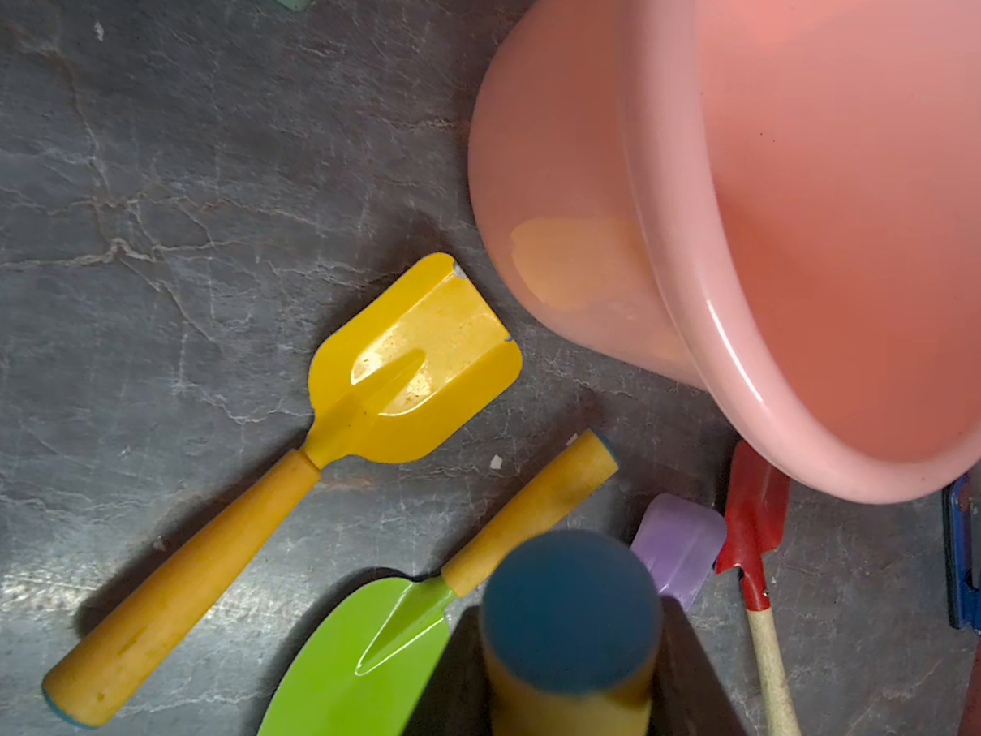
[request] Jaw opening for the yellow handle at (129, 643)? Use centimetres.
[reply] 2.2
